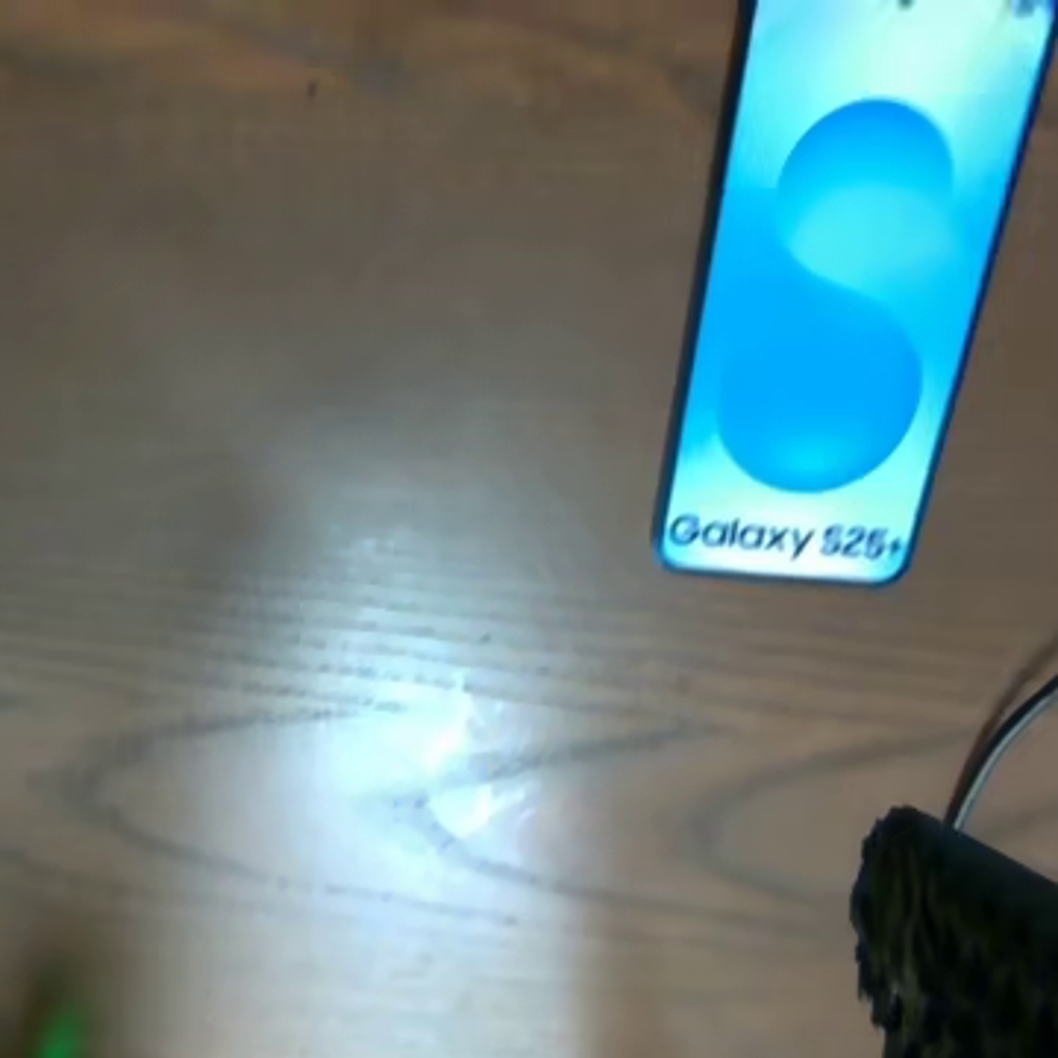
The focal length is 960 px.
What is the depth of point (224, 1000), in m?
0.352
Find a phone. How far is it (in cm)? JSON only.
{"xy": [880, 86], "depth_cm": 23.3}
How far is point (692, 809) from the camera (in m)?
0.320
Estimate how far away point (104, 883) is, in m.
0.333
